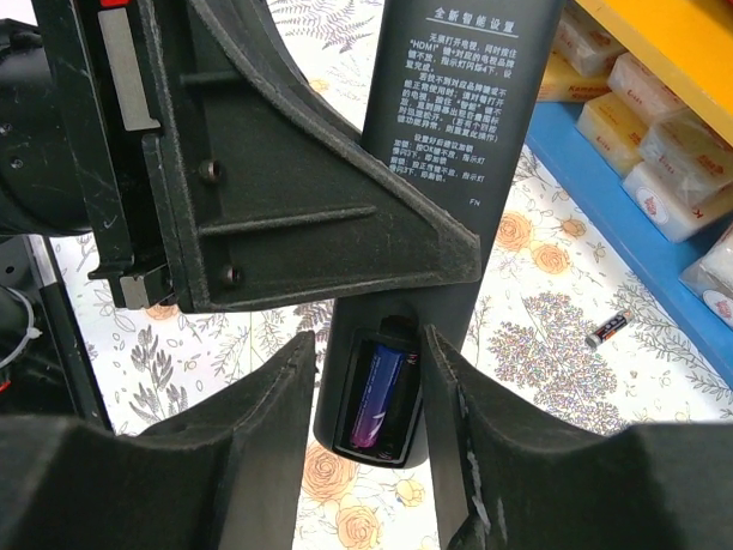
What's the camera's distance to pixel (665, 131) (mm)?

About 354 millimetres

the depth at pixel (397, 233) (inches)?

About 5.3 inches

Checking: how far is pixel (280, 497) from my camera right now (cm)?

About 9.3 centimetres

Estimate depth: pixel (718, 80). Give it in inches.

About 10.8 inches

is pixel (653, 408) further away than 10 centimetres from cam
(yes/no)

Yes

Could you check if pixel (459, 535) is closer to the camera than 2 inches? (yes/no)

No

